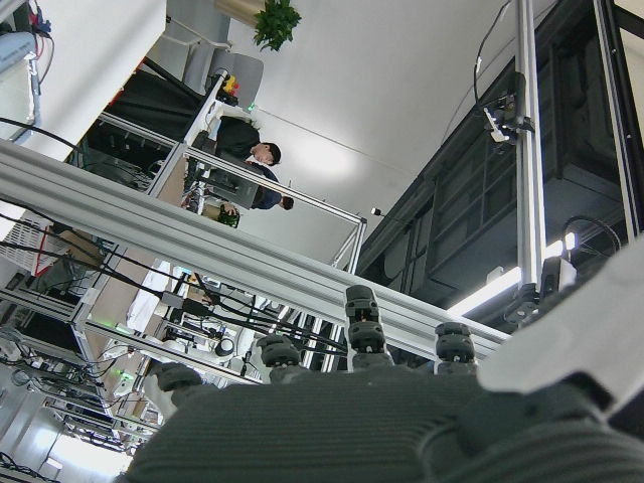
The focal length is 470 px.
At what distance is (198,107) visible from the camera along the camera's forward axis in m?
2.644

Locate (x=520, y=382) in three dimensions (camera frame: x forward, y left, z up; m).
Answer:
(0.082, -0.035, -0.024)

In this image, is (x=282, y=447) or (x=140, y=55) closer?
(x=282, y=447)

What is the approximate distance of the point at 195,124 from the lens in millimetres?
2567

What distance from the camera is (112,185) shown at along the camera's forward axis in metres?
0.525

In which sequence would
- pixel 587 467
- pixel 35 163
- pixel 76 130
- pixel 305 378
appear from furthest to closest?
pixel 76 130
pixel 35 163
pixel 305 378
pixel 587 467

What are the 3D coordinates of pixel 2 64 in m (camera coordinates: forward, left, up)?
(0.743, 0.514, 0.290)

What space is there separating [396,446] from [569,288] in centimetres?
4.6

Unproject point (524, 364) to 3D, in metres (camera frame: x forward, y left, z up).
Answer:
(0.084, -0.036, -0.022)

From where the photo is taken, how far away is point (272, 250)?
0.552 m

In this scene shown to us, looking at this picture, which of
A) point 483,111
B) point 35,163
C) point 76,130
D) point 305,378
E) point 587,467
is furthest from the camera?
point 76,130

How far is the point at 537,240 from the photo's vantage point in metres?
0.801

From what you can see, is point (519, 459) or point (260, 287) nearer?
point (519, 459)

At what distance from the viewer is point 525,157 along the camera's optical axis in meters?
0.898

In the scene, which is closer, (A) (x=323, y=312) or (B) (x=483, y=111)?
(A) (x=323, y=312)

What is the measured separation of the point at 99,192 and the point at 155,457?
0.491 m

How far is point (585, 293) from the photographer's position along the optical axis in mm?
89

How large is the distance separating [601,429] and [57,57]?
47.16 inches

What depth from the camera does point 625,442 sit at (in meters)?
0.070

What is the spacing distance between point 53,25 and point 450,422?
1144mm

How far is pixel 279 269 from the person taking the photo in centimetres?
54.3
